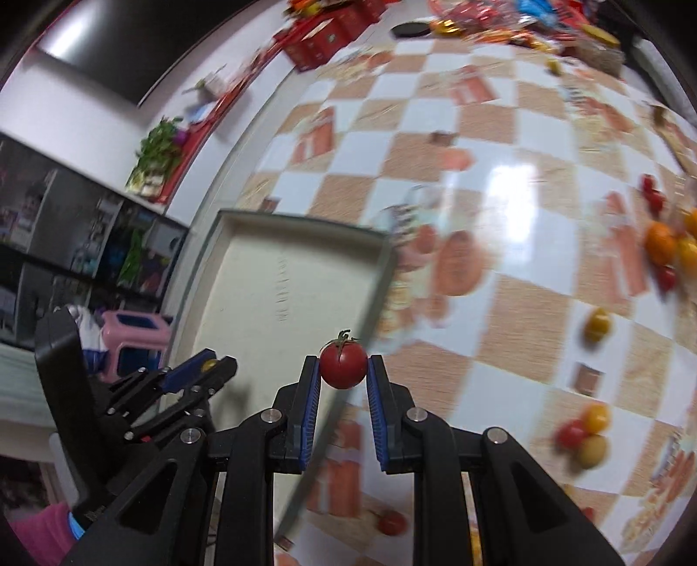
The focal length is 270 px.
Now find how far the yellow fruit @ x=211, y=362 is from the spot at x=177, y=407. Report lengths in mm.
66 millimetres

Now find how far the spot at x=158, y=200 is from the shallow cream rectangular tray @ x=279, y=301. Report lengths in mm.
1433 millimetres

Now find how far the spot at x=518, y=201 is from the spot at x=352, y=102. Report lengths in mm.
249 millimetres

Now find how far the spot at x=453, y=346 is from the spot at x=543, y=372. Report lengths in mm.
72 millimetres

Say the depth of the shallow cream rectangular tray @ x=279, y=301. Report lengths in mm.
246 millimetres

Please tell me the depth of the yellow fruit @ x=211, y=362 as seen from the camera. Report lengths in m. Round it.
0.20 metres

